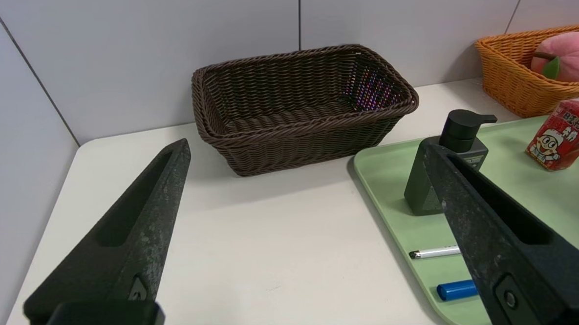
The spot at pixel <290, 13> has a depth from the camera of 18.9 inches.
Taking depth into account, the spot at pixel <391, 28> and the spot at pixel <109, 188> are 20.4 inches apart.
From the look of it, the spot at pixel <109, 188> is 17.9 inches from the camera.
